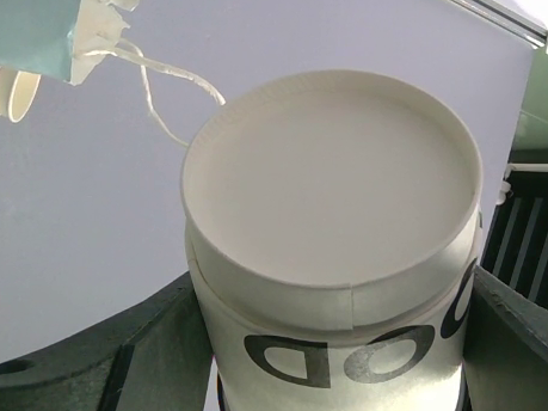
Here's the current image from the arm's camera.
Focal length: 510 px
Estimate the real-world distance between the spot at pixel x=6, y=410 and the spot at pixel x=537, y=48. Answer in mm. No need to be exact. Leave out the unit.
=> 1100
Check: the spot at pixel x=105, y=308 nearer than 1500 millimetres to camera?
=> yes
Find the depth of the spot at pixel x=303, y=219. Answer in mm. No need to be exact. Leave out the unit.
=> 95
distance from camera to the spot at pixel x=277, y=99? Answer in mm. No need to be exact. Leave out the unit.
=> 116
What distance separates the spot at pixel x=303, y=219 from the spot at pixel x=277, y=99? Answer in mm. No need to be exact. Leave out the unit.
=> 34
